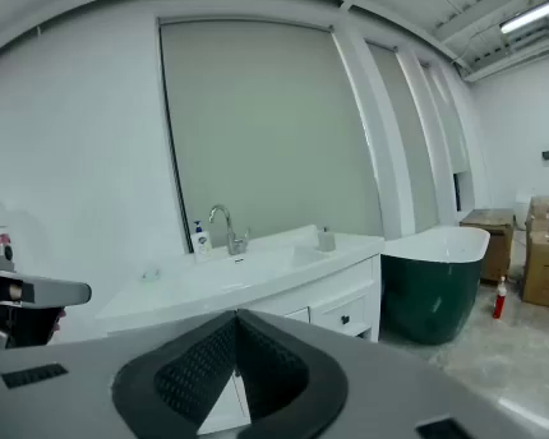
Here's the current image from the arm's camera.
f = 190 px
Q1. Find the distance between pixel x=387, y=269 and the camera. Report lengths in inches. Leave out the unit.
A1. 36.1

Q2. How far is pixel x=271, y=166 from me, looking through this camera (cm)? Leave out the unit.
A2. 125.9

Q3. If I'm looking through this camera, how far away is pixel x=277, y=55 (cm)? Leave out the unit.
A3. 128.0

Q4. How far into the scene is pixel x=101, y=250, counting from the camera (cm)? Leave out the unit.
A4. 75.4

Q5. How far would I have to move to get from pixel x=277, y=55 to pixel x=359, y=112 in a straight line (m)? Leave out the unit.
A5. 0.852

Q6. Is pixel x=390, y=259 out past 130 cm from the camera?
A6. nope

